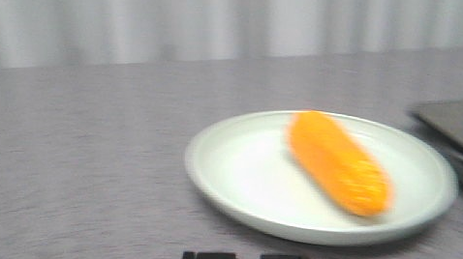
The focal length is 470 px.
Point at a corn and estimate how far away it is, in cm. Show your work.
Pixel: (336, 160)
Opposite edges: (318, 184), (359, 144)
Apparent size = √((359 - 318)² + (184 - 144)²) = 57 px
True size ≈ 4.3 cm
Distance from the camera = focal length · true size / apparent size = 470 · 4.3 / 57 = 35.5 cm
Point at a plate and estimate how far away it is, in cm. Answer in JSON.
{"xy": [239, 160], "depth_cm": 41.0}
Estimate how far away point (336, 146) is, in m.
0.355
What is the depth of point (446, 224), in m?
0.343
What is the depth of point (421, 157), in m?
0.386
